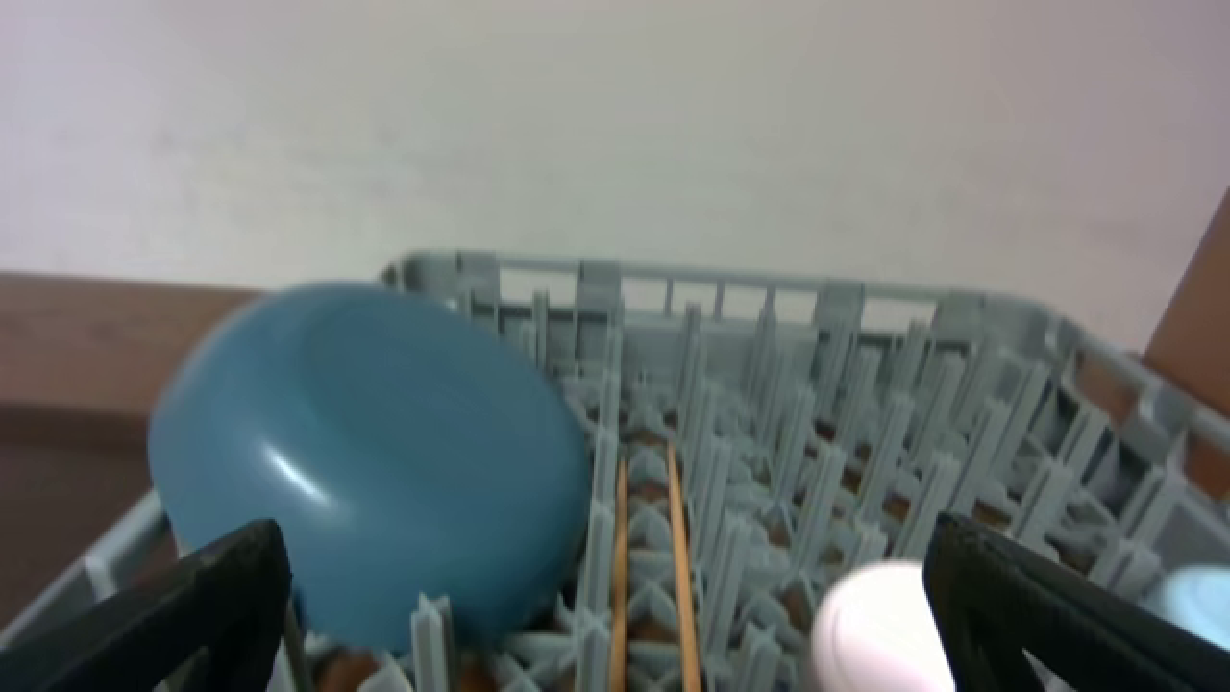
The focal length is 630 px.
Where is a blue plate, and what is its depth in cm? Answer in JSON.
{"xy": [360, 423], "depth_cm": 23.7}
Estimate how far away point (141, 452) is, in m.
0.382
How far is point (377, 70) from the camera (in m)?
0.543
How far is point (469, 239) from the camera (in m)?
0.606
